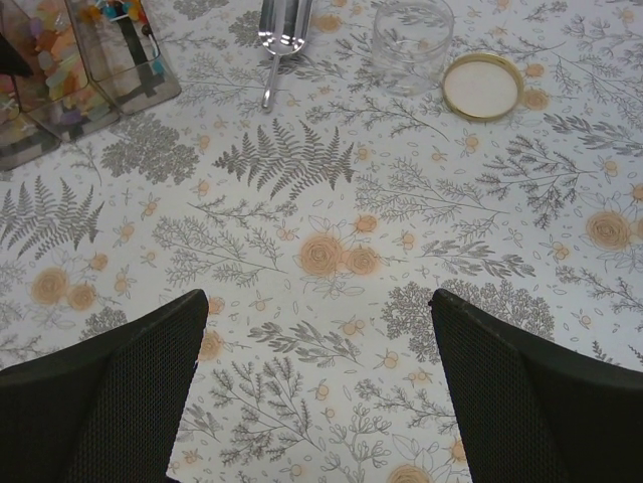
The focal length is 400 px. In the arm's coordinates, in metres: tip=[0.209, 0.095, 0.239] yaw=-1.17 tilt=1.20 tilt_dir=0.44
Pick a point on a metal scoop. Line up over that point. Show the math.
Metal scoop: at (284, 20)
Spot straight below the gripper: (346, 346)
Offset right in the image ≈ -0.061 m
Offset up in the image ≈ 0.355 m
Image right, in the arm's axes = (cos(yaw), sin(yaw)) = (cos(-1.17), sin(-1.17)) = (0.390, -0.921)
Image up, in the arm's axes = (-sin(yaw), cos(yaw)) = (0.921, 0.390)
Move = offset right × image right + offset up × image up = -0.061 × (0.390, -0.921) + 0.355 × (0.921, 0.390) = (0.303, 0.195) m
Goal = tip + move = (0.209, 0.095) + (0.303, 0.195) = (0.512, 0.290) m
Length of the move = √(0.303² + 0.195²) = 0.360 m
Lined up already (within 0.02 m)? 0.360 ≥ 0.02, so no
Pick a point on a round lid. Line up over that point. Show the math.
Round lid: at (483, 86)
Spot straight below the gripper: (346, 346)
Offset right in the image ≈ 0.158 m
Offset up in the image ≈ 0.281 m
Image right, in the arm's axes = (cos(yaw), sin(yaw)) = (cos(-1.17), sin(-1.17)) = (0.390, -0.921)
Image up, in the arm's axes = (-sin(yaw), cos(yaw)) = (0.921, 0.390)
Move = offset right × image right + offset up × image up = 0.158 × (0.390, -0.921) + 0.281 × (0.921, 0.390) = (0.320, -0.036) m
Goal = tip + move = (0.209, 0.095) + (0.320, -0.036) = (0.529, 0.059) m
Length of the move = √(0.320² + (-0.036)²) = 0.322 m
Lined up already (within 0.02 m)? 0.322 ≥ 0.02, so no
